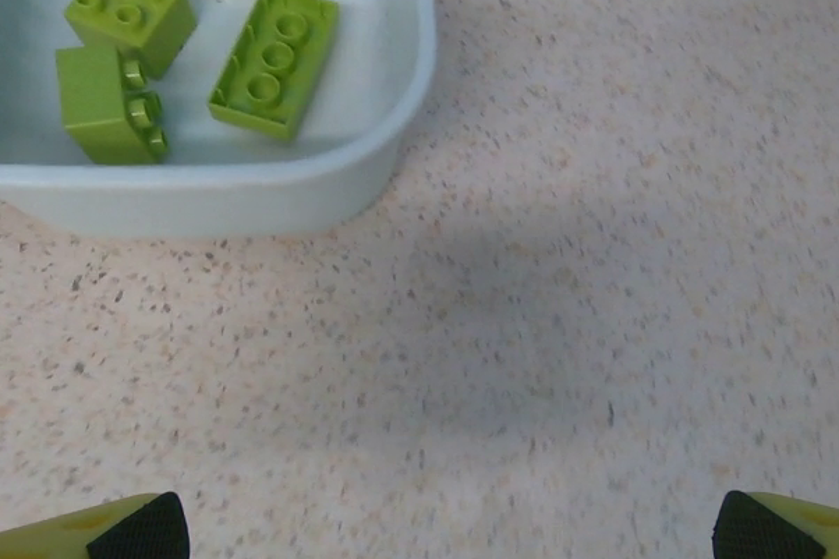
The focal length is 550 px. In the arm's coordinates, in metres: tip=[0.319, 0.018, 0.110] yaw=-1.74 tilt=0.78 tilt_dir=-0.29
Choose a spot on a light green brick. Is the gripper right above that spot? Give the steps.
Light green brick: at (110, 112)
Spot straight below the gripper: (418, 510)
Error right in the picture ≈ -0.105 m
Error up in the picture ≈ 0.126 m
Picture right, in the arm's axes = (cos(yaw), sin(yaw)) = (cos(-1.74), sin(-1.74)) = (-0.168, -0.986)
Picture up, in the arm's axes = (-sin(yaw), cos(yaw)) = (0.986, -0.168)
Move = error right · picture right + error up · picture up = -0.105 · (-0.168, -0.986) + 0.126 · (0.986, -0.168) = (0.142, 0.082) m
New position = tip + move = (0.319, 0.018) + (0.142, 0.082) = (0.461, 0.100) m
Length of the move = √(0.142² + 0.082²) = 0.164 m
Lined up (within 0.02 m)? 0.164 ≥ 0.02, so no
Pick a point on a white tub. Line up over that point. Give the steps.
White tub: at (227, 180)
Spot straight below the gripper: (418, 510)
Error right in the picture ≈ -0.054 m
Error up in the picture ≈ 0.083 m
Picture right, in the arm's axes = (cos(yaw), sin(yaw)) = (cos(-1.74), sin(-1.74)) = (-0.168, -0.986)
Picture up, in the arm's axes = (-sin(yaw), cos(yaw)) = (0.986, -0.168)
Move = error right · picture right + error up · picture up = -0.054 · (-0.168, -0.986) + 0.083 · (0.986, -0.168) = (0.091, 0.039) m
New position = tip + move = (0.319, 0.018) + (0.091, 0.039) = (0.410, 0.057) m
Length of the move = √(0.091² + 0.039²) = 0.099 m
Already lined up (within 0.02 m)? 0.099 ≥ 0.02, so no
